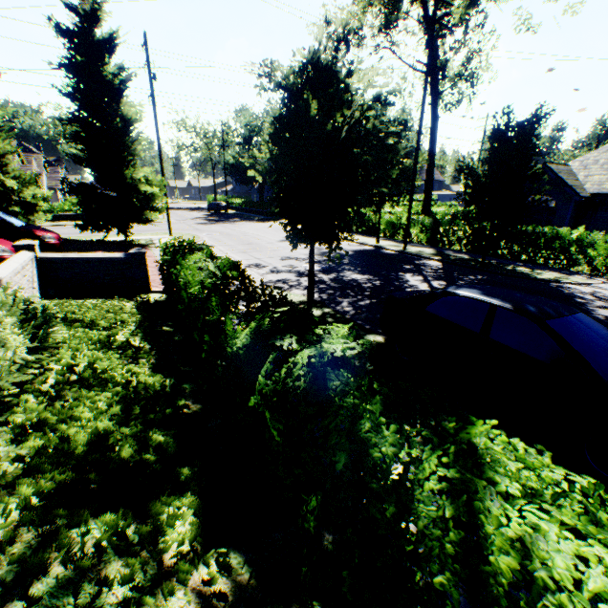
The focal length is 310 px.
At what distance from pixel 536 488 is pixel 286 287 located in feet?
31.0

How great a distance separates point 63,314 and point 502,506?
8.02 m

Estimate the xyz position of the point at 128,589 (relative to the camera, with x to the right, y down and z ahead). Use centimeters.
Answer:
(-106, 172, 185)

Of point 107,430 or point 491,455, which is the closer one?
point 491,455

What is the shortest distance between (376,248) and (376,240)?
0.98 meters

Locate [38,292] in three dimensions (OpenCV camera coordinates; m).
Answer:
(-6.63, -0.31, 7.64)

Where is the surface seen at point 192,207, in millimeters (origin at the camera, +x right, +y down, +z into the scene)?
(-21734, -18812, 59646)

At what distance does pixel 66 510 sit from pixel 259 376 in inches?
62.7

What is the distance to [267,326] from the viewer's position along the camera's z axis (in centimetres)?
350

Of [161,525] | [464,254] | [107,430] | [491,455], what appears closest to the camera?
[491,455]

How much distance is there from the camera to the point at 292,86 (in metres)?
6.74

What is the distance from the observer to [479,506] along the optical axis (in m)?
1.35

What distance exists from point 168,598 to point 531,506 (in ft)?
7.00

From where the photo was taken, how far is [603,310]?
30.0 ft

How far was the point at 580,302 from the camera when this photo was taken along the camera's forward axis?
9.78 meters

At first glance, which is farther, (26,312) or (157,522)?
(26,312)

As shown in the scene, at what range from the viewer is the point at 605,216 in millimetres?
19803

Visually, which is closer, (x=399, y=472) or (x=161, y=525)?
(x=399, y=472)

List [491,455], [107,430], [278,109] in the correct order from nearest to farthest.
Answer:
[491,455] → [107,430] → [278,109]

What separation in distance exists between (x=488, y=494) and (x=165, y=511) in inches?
93.8

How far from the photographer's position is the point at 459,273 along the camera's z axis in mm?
13213

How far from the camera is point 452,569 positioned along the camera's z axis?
1366mm

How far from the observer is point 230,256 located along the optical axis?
15.6 m
